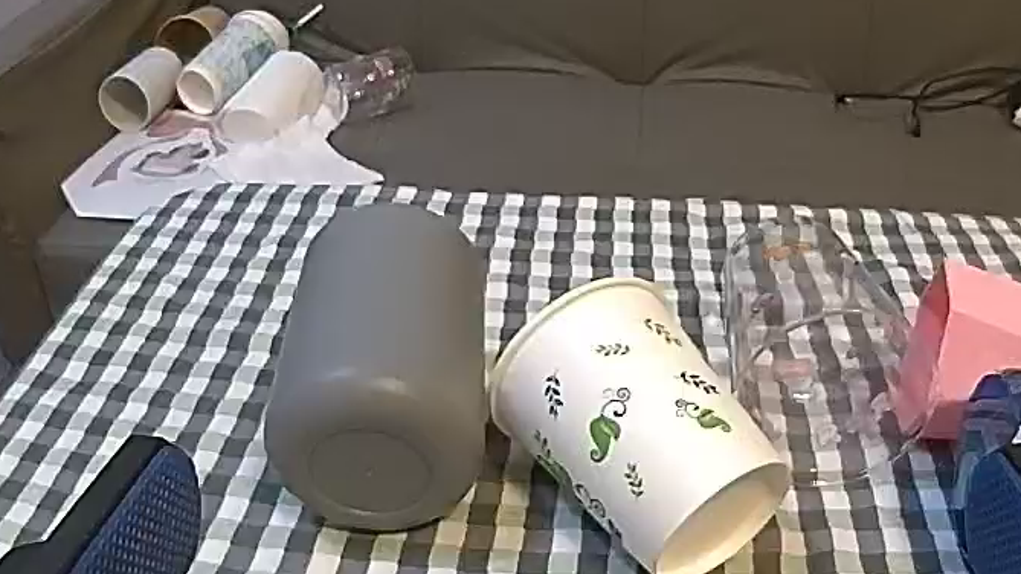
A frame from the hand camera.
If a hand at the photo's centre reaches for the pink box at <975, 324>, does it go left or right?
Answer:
right
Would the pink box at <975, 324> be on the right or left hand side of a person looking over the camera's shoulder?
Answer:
right
